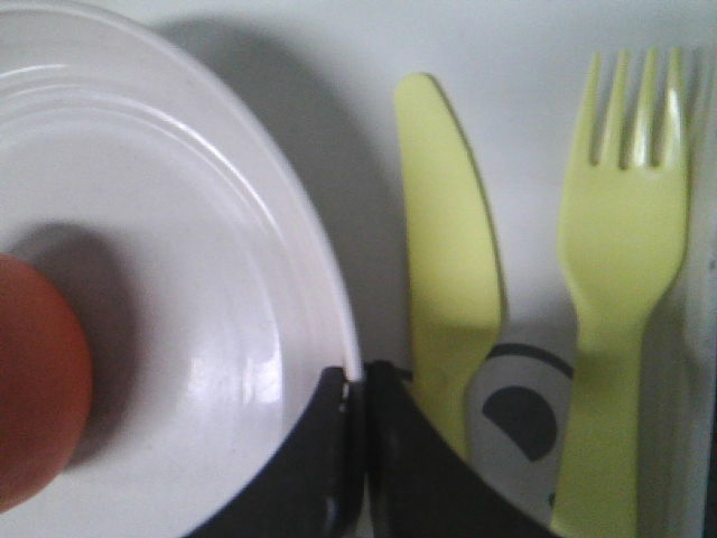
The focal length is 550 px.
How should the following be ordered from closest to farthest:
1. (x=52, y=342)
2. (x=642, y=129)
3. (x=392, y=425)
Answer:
(x=392, y=425)
(x=642, y=129)
(x=52, y=342)

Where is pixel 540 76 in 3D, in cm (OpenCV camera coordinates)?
(4.5, -4.4, 13.6)

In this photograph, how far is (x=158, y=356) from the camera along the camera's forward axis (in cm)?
15.0

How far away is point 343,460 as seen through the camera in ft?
0.266

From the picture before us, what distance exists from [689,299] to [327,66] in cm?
11.1

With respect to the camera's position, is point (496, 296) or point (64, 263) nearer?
point (496, 296)

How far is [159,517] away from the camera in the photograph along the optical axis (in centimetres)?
14.8

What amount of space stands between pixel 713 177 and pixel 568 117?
1.31 inches

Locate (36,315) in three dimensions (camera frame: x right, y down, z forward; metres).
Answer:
(-0.080, 0.015, 0.139)

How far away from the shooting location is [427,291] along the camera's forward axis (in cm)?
13.9

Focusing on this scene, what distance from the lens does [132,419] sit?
151mm

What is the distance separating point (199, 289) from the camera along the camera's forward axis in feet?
0.479

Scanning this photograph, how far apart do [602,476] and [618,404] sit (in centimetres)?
1.5

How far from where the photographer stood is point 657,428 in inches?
4.48

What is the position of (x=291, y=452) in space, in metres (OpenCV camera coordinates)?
(-0.009, 0.029, 0.081)

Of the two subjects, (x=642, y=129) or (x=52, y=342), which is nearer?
(x=642, y=129)

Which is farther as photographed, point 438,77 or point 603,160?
point 438,77

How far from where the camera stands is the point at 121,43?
0.132 m

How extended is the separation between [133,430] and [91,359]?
0.024m

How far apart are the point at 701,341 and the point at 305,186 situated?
10.4cm

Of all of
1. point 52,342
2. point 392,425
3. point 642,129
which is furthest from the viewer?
point 52,342

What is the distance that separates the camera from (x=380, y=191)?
151mm

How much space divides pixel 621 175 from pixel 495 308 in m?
0.040
